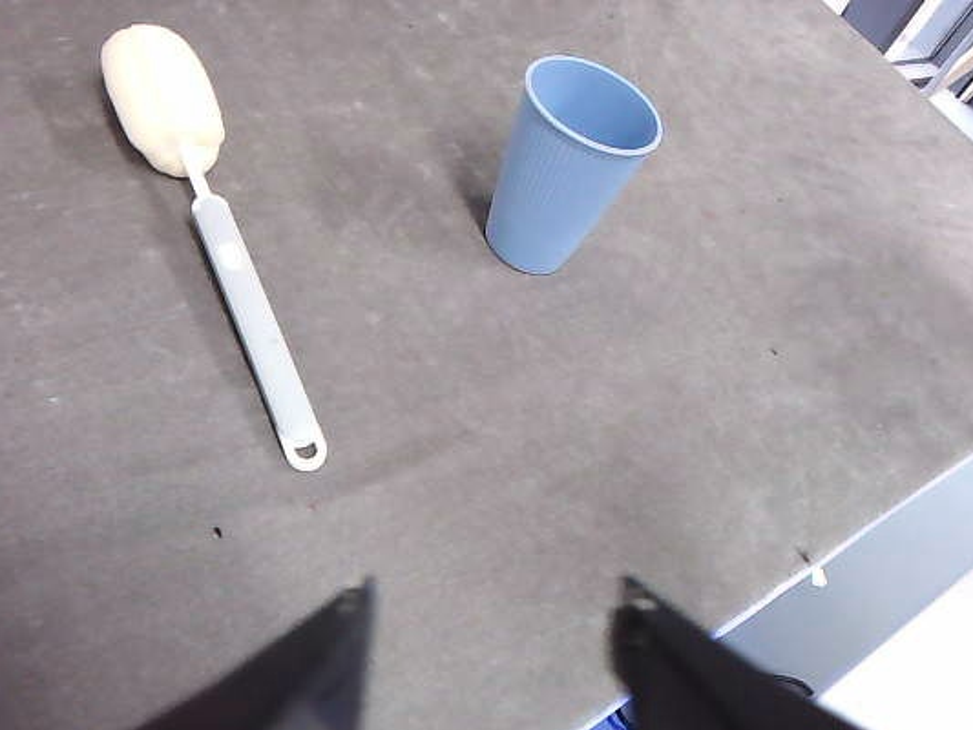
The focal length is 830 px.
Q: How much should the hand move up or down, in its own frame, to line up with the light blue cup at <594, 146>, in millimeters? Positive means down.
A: -63
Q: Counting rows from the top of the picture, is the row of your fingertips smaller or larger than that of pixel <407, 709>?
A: Smaller.
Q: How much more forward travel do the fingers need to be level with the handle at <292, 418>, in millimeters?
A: 254
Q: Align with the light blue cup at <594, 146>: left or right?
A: right
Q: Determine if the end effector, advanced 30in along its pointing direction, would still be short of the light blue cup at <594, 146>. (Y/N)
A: N.
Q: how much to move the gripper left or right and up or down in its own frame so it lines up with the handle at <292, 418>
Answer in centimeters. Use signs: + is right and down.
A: (-9.5, 5.6)
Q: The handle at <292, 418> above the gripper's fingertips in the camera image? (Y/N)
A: Y.
